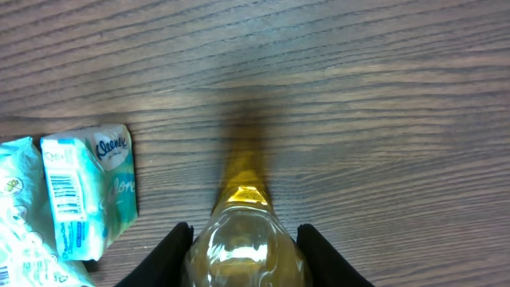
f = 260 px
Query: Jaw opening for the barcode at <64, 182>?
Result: Around 1.6 centimetres, I'd say.
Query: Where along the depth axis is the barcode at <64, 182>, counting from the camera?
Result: That's 13.7 centimetres.
